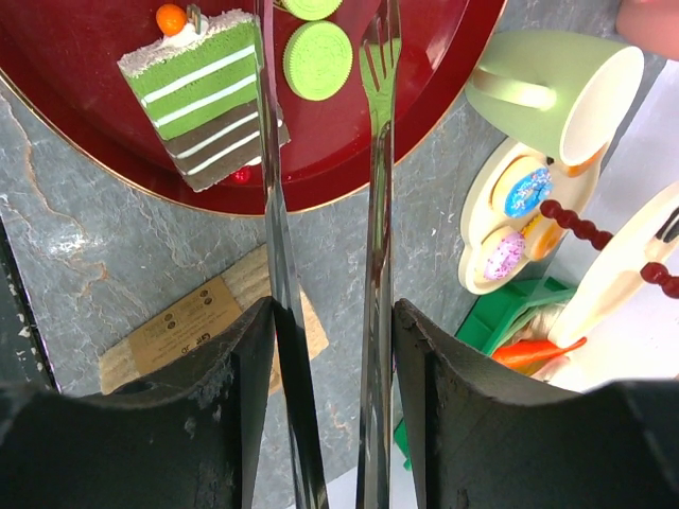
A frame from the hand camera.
left or right from the fingertips to the blue donut located at (534,188):
right
the blue donut located at (534,188) along-axis offset from the gripper tips:
9.9 in
gap fingertips the green macaron located at (319,53):
6.5 in
